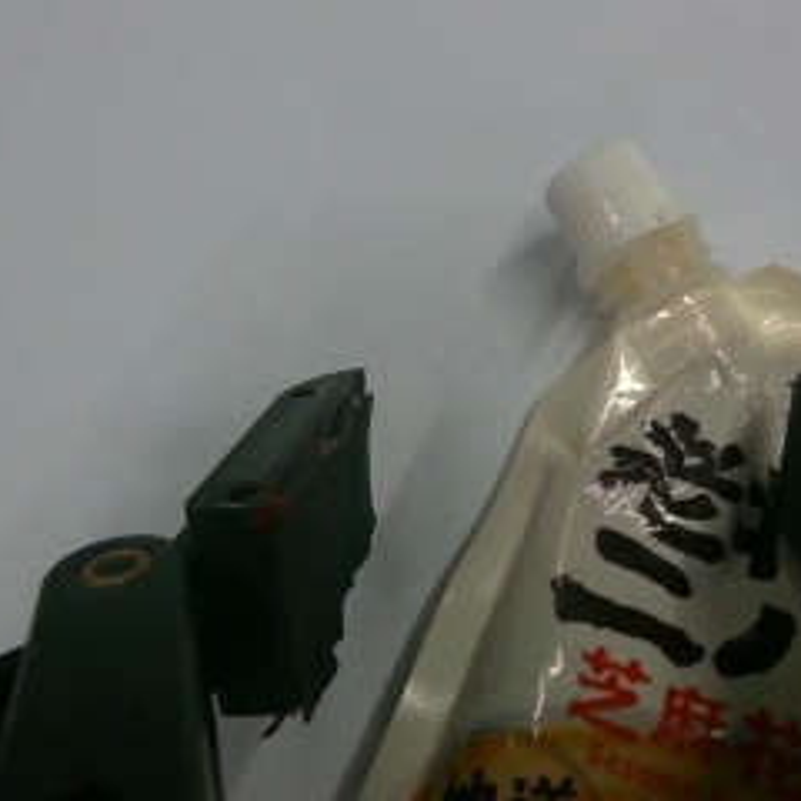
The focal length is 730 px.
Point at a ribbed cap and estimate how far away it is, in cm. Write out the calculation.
Position in the image: (612, 201)
Edges: (565, 231), (652, 175)
Apparent span = √((652 - 565)² + (231 - 175)²) = 103 px
True span ≈ 1.6 cm
Depth = focal length · true span / apparent span = 730 · 1.6 / 103 = 11.3 cm
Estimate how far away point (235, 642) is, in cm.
6.7
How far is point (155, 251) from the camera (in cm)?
13.3
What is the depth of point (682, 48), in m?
0.154
